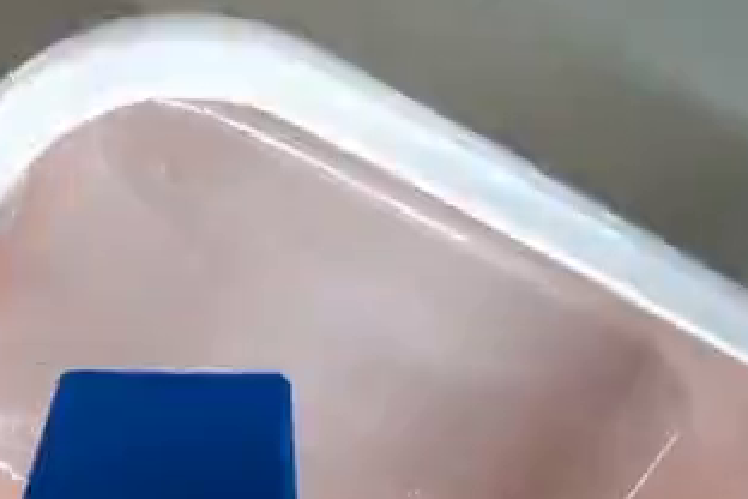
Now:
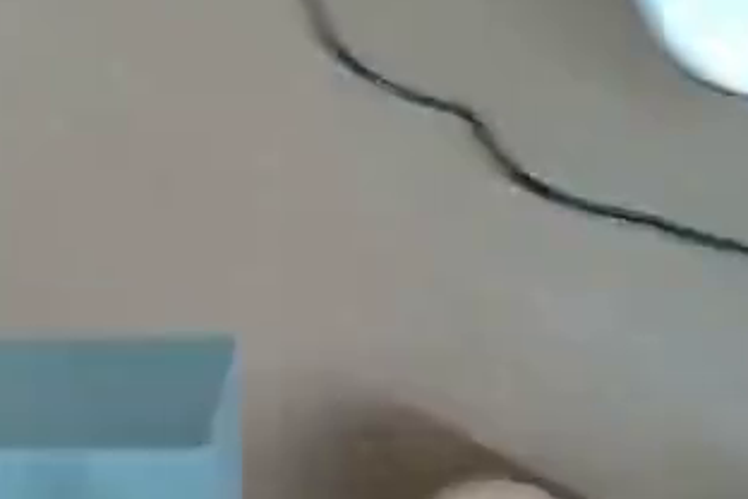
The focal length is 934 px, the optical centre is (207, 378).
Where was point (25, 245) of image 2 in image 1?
out of view
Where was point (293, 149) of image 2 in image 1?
out of view
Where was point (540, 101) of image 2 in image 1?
out of view
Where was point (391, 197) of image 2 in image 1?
out of view
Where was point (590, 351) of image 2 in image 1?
out of view
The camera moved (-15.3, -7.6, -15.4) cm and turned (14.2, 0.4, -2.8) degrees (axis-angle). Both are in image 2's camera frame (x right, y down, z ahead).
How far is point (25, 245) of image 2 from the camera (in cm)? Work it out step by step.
Match in image 1: out of view, so can't triangulate
Estimated depth ~ 45.1 cm
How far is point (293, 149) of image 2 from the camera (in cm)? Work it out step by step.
Match in image 1: out of view, so can't triangulate
Estimated depth ~ 44.9 cm
